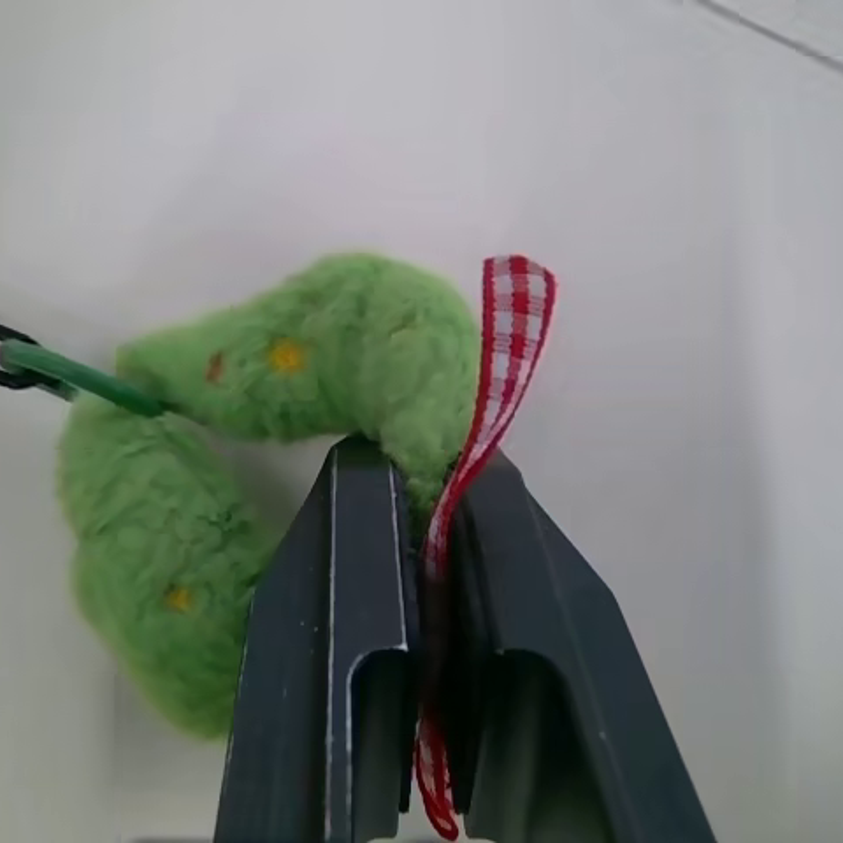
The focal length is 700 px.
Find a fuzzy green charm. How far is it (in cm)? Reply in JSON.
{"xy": [364, 343], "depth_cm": 8.6}
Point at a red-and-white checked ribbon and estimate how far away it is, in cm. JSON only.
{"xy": [518, 288], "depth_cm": 7.4}
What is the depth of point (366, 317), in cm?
8.7
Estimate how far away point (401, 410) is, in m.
0.079
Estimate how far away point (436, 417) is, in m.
0.077
